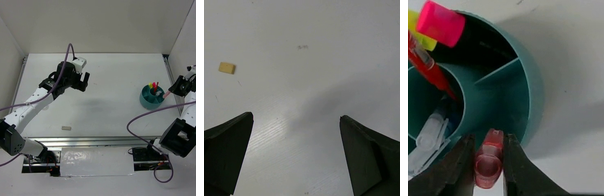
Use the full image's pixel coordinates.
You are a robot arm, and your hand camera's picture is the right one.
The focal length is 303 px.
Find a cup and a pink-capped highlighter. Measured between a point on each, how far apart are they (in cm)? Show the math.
Cup: pixel (530, 91), depth ≈ 22.2 cm
Pink-capped highlighter: pixel (442, 22), depth ≈ 22.7 cm
Difference across the image ≈ 8.4 cm
Depth difference = 22.7 − 22.2 = 0.5 cm
Straight-line distance = √(difference across the image² + depth difference²) = √(8.4² + 0.5²) = 8.4 cm
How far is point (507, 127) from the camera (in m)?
0.314
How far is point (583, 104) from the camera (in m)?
0.307
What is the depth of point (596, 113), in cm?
30.3
